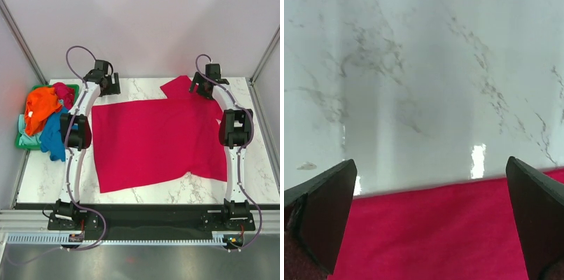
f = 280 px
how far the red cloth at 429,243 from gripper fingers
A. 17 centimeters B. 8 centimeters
B.
